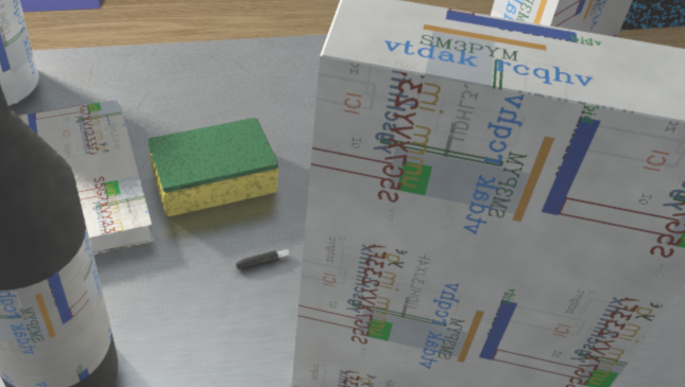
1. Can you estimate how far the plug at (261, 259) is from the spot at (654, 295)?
Around 305 mm.
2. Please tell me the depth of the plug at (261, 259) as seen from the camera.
Around 590 mm.
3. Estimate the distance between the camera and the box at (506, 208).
Around 360 mm.
